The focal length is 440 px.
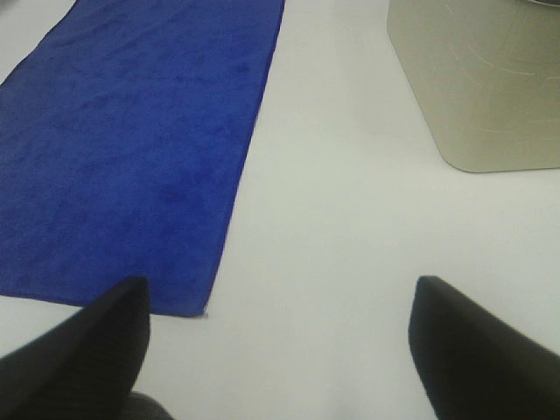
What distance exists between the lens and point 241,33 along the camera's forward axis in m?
0.622

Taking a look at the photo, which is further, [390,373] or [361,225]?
[361,225]

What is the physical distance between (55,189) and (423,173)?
38.0cm

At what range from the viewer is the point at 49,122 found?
1.654 feet

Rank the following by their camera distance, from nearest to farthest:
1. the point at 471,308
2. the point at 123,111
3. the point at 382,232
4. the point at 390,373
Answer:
the point at 471,308 < the point at 390,373 < the point at 382,232 < the point at 123,111

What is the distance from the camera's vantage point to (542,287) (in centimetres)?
38.0

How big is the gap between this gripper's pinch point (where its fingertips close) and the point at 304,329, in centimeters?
25.4

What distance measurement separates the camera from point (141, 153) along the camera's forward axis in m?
0.478

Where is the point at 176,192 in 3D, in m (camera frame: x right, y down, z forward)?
(-0.106, -0.002, 0.445)

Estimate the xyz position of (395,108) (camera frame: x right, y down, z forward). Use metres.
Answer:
(0.139, -0.105, 0.531)

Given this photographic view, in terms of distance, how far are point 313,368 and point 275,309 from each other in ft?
0.187

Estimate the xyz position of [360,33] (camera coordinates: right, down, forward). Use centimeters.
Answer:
(11.6, -23.1, 63.1)

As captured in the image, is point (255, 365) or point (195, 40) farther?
point (195, 40)

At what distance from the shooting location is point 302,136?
50.0 centimetres

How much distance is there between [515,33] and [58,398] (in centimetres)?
36.5

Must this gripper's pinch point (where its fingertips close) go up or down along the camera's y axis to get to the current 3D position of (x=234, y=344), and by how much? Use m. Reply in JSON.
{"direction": "down", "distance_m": 0.089}

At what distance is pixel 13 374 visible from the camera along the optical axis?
7.2cm

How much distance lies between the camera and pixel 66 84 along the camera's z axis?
0.546 m

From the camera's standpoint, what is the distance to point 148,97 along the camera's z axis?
1.754ft

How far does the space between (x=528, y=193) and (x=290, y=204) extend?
9.45 inches

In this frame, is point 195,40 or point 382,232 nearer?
point 382,232

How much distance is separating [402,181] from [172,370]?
0.284m

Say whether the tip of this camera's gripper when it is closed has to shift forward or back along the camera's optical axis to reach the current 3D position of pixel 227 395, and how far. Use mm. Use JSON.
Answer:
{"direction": "forward", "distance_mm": 210}

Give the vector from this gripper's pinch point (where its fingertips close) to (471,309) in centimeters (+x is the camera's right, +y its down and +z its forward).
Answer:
(4.2, -0.6, -2.2)

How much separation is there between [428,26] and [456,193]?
0.179 metres

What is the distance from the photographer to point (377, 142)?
19.50 inches

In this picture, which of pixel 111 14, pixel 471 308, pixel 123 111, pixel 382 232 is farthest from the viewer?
pixel 111 14
